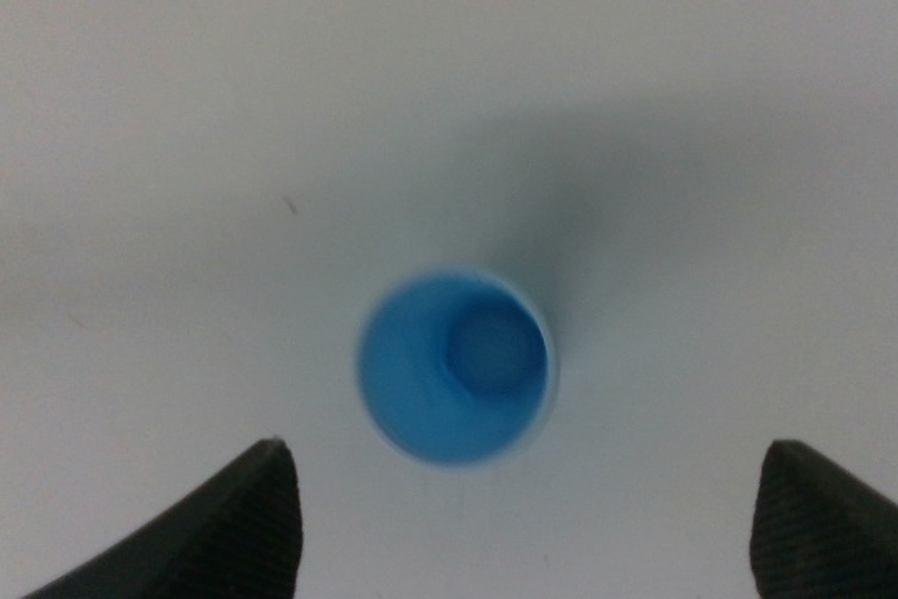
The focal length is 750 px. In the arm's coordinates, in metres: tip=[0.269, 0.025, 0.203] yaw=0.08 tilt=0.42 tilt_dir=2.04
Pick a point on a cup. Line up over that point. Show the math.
Cup: pixel (454, 366)
Going straight down, the gripper lands at: (580, 397)
Offset right in the picture ≈ -0.052 m
Offset up in the picture ≈ 0.013 m
Picture right, in the arm's axes = (cos(yaw), sin(yaw)) = (cos(0.08), sin(0.08)) = (0.997, 0.080)
Picture up, in the arm's axes = (-sin(yaw), cos(yaw)) = (-0.080, 0.997)
Move = offset right × picture right + offset up × picture up = -0.052 × (0.997, 0.080) + 0.013 × (-0.080, 0.997) = (-0.053, 0.009) m
Target = tip + move = (0.269, 0.025) + (-0.053, 0.009) = (0.216, 0.034) m
Distance to move = √((-0.053)² + 0.009²) = 0.054 m
Already lined up (within 0.02 m)? 0.054 ≥ 0.02, so no
